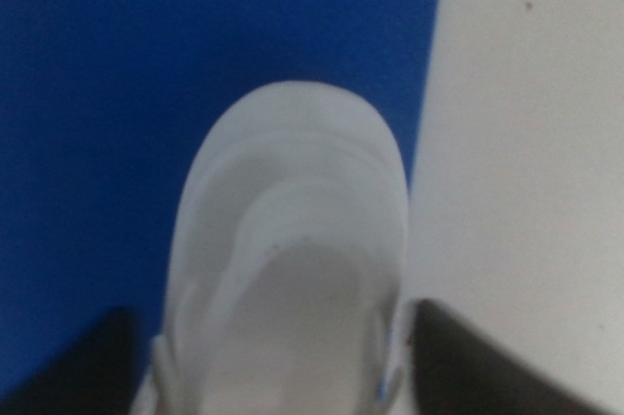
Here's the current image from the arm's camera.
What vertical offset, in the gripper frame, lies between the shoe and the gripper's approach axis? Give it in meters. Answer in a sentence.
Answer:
Jog 0.026m up.
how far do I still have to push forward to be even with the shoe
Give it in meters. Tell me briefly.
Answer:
0.006m.
